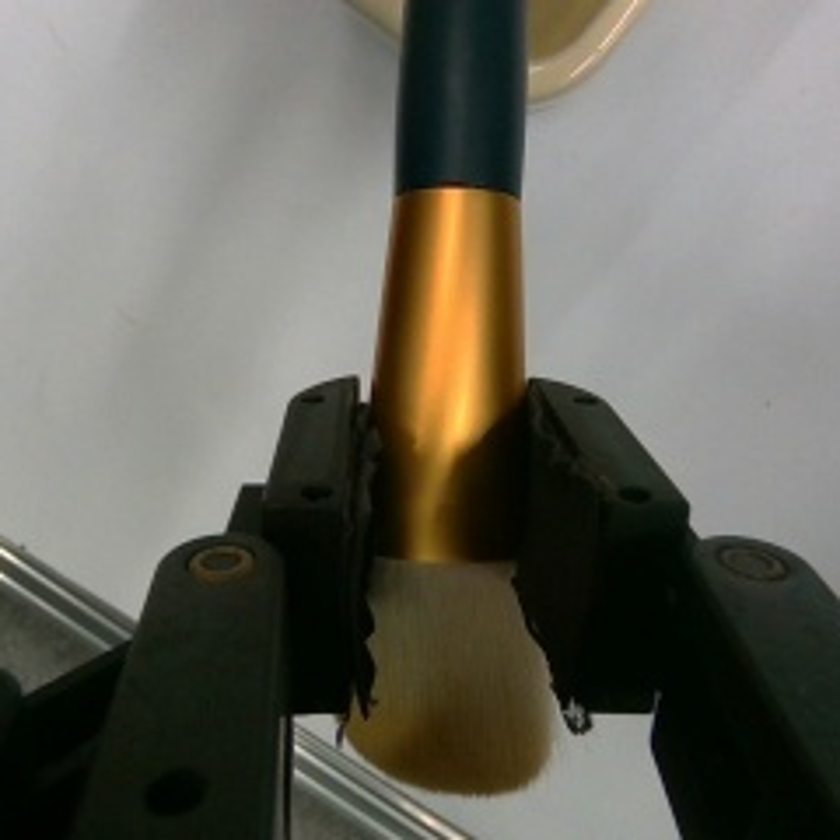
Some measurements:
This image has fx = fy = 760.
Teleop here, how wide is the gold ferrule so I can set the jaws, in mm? I'd say 20 mm.
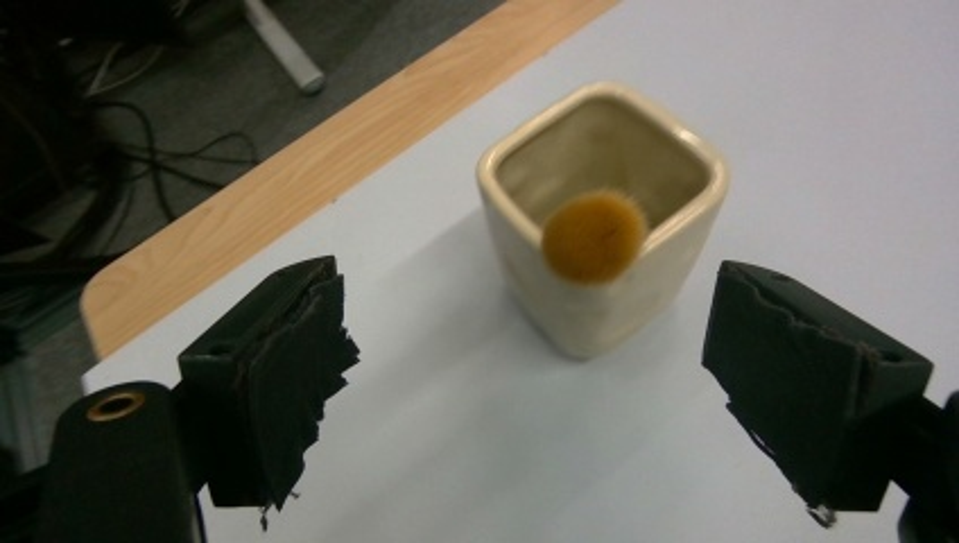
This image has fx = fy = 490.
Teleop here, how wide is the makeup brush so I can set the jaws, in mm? I'd say 28 mm.
